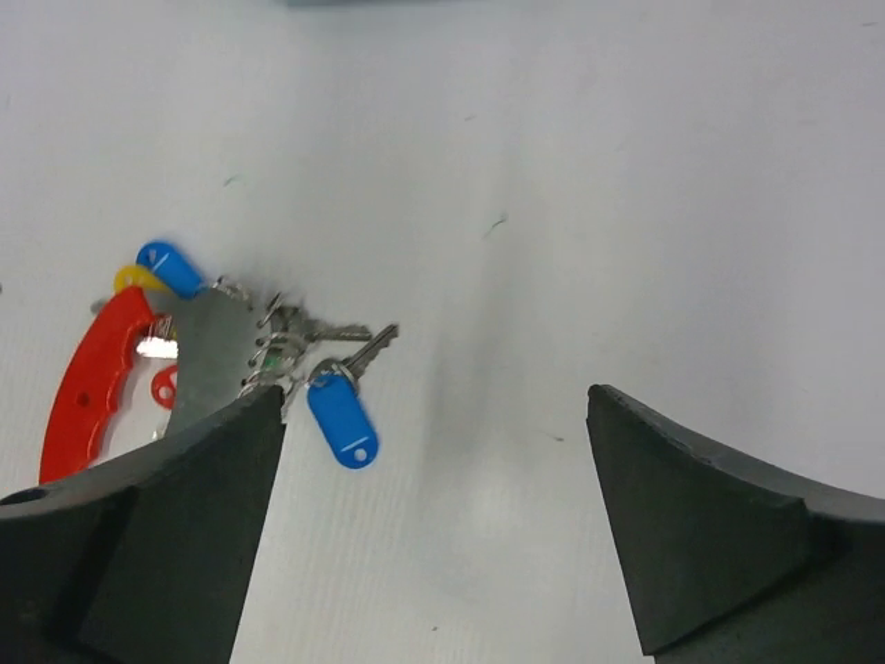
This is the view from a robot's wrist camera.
Is 10 centimeters more than the distance from the fingertips to the blue key at pixel (158, 256)?
no
